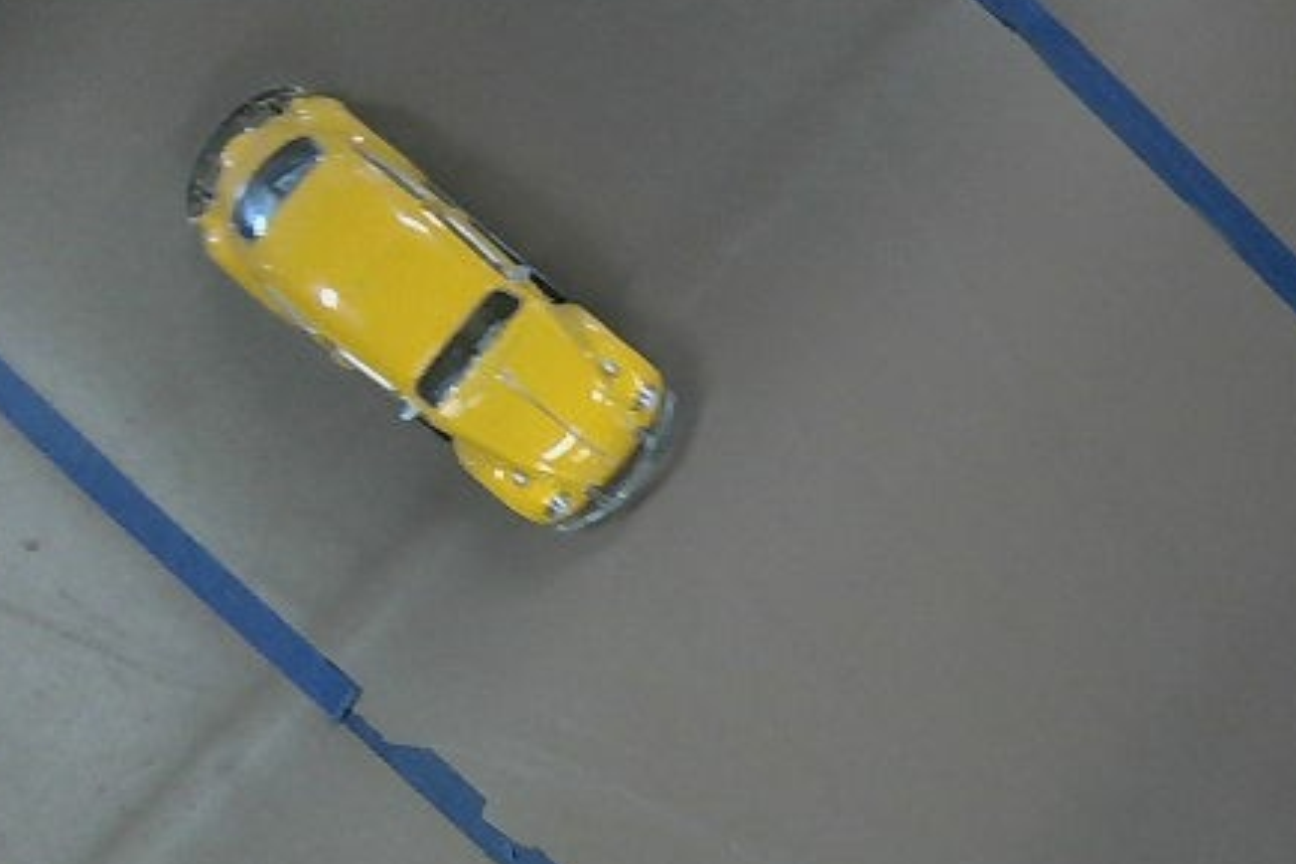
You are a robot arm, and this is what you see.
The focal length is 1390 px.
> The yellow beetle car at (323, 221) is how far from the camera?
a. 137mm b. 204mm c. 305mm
c
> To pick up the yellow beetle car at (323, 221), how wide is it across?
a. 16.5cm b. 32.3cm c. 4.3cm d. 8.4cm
c
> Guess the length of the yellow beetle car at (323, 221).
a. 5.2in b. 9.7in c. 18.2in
a
